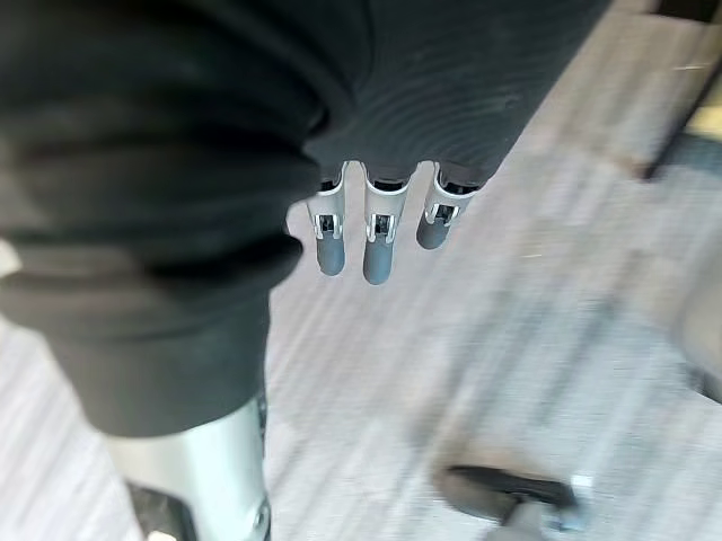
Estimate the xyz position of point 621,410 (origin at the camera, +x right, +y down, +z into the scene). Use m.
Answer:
(0.372, 0.176, 0.466)

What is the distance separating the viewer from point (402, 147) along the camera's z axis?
0.074 meters

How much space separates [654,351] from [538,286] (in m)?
0.167

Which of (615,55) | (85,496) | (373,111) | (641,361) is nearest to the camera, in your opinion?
(373,111)

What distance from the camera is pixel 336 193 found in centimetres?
12.2

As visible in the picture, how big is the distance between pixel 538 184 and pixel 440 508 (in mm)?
538

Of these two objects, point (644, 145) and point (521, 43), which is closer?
point (521, 43)

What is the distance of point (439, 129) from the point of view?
69 mm

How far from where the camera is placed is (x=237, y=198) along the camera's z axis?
48 mm

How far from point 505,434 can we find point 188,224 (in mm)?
577

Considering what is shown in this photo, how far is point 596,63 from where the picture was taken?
0.558 metres

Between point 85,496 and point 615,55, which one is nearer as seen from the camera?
point 615,55

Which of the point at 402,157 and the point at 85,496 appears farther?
the point at 85,496

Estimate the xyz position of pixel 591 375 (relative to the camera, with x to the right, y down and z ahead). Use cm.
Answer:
(34.4, 13.2, 48.5)

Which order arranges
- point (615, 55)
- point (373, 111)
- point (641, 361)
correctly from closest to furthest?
point (373, 111), point (641, 361), point (615, 55)

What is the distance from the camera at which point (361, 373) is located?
1.968ft

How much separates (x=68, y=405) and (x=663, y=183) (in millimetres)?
1334

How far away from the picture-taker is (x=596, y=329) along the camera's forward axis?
492 millimetres

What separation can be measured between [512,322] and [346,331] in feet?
0.914

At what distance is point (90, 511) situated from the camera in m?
0.779

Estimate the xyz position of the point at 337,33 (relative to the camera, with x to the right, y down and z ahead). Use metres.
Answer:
(-0.002, -0.033, 0.044)

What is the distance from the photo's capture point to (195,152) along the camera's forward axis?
0.043 meters

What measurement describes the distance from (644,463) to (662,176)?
408mm
